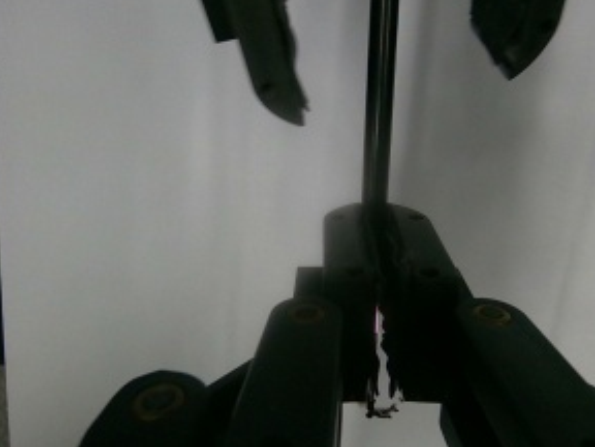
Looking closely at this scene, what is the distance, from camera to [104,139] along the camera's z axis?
7.70 inches

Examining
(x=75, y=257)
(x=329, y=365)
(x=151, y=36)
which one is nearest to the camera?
(x=329, y=365)

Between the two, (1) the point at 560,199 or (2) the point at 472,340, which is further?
(1) the point at 560,199

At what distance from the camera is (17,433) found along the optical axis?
229mm

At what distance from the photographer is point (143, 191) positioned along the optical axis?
7.89 inches

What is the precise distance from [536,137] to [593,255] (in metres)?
0.066

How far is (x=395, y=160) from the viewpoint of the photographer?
0.197 meters

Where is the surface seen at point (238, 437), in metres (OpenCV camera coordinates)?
(-0.006, 0.023, 0.049)

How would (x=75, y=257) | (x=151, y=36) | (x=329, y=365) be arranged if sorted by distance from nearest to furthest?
(x=329, y=365), (x=151, y=36), (x=75, y=257)

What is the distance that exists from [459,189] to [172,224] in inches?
5.11

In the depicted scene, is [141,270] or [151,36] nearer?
[151,36]

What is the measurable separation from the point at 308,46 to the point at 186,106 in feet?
0.186

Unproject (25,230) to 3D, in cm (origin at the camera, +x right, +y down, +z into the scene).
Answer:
(-11.9, 0.3, 20.5)

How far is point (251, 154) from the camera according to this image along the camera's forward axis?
196mm

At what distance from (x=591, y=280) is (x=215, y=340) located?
0.605ft

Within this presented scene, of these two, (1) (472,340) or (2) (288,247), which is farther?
(2) (288,247)

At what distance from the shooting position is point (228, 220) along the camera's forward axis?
0.666 ft

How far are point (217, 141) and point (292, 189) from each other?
38mm

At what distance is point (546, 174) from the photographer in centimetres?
19.8

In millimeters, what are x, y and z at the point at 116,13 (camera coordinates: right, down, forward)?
(-72, -84, 184)

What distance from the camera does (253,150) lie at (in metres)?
0.196

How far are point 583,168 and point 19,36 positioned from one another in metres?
0.248

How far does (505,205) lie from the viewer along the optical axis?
0.660 feet
